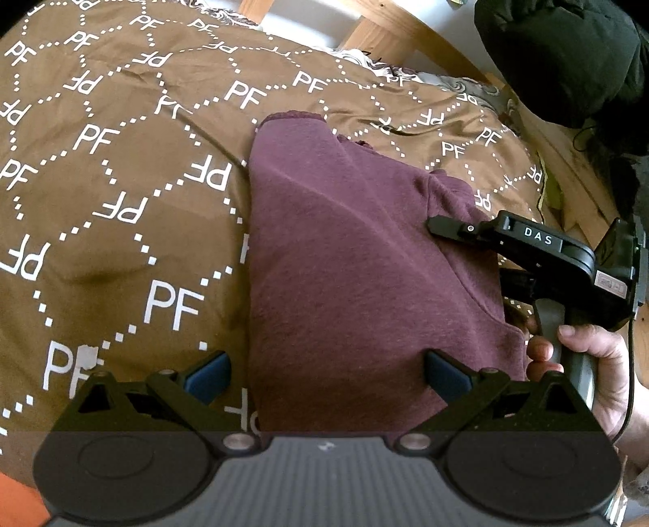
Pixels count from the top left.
Input: From where this photo was taken, how far away is the maroon garment at pixel (357, 260)?
Output: about 16.0 cm
Input: Determine whether the spot at (417, 56) or the brown patterned bedspread at pixel (102, 195) is closer to the camera.
Output: the brown patterned bedspread at pixel (102, 195)
Input: Distance, the maroon garment at pixel (357, 260) to the spot at (568, 365)?
Output: about 18.1 cm
Input: Compare the spot at (482, 165) with the spot at (277, 138): which one is closer to the camera?
Output: the spot at (277, 138)
Input: what depth is the spot at (328, 103) at
Output: about 25.9 cm
Input: is the camera less than 30 cm away from the spot at (568, 365)
Reply YES or NO.
Output: YES
Input: The spot at (482, 165) to the brown patterned bedspread at pixel (102, 195), how far?
Output: about 39.8 cm
